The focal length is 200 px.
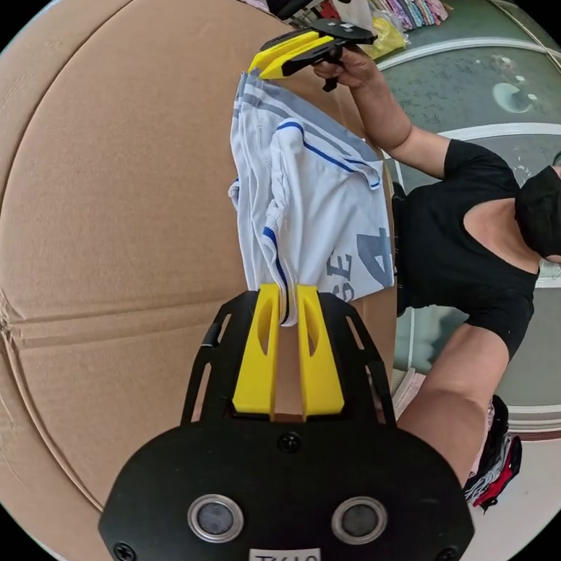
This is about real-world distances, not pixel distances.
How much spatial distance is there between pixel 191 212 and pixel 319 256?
7.72 inches

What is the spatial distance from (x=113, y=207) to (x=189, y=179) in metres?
0.089

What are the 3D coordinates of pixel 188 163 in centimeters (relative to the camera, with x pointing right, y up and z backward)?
(-10.6, 13.4, -19.8)

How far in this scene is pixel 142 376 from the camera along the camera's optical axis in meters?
0.162

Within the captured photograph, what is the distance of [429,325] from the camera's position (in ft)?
4.963

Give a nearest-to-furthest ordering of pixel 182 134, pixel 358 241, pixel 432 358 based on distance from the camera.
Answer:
pixel 182 134 < pixel 358 241 < pixel 432 358

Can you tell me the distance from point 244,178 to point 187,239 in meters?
0.104

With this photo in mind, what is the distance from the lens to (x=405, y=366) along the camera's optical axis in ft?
5.292

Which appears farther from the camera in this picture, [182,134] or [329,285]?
[329,285]

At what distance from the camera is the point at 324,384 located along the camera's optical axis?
6.8cm

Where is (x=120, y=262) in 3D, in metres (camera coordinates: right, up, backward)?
(-0.150, 0.018, -0.155)

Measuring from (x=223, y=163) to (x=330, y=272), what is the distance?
23.6cm

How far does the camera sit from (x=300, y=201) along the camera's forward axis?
276mm

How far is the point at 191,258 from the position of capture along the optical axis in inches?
8.07

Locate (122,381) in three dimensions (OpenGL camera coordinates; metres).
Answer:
(-0.154, -0.097, -0.147)

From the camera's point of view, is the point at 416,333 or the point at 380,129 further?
the point at 416,333

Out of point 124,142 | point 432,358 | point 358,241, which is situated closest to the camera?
point 124,142

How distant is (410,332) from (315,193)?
6.099ft

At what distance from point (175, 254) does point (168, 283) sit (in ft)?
0.098

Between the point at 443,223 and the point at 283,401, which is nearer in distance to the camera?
the point at 283,401

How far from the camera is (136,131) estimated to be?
0.501ft

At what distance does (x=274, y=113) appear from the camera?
10.44 inches

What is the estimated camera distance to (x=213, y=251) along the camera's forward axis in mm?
222
